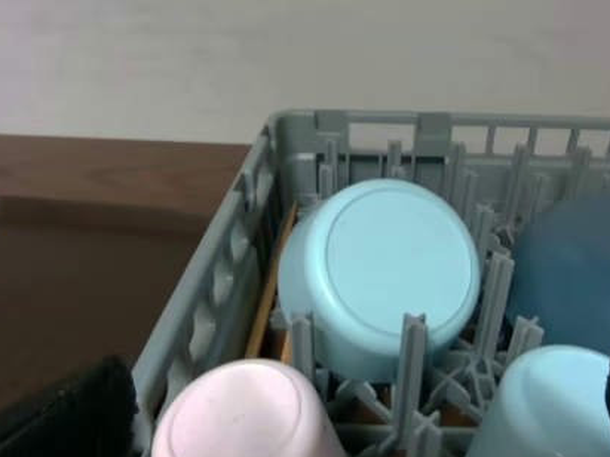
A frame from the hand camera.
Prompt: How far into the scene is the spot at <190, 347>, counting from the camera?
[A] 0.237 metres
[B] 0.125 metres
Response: A

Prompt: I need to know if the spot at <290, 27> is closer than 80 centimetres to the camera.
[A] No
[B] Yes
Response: B

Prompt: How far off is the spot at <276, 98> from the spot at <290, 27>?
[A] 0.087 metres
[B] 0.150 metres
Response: A

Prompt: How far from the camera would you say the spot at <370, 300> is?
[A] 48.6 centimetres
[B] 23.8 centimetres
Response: B

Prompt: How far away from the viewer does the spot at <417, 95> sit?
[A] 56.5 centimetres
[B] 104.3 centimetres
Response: A

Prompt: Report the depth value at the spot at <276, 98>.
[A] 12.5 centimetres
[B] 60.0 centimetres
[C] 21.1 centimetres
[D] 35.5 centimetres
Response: B

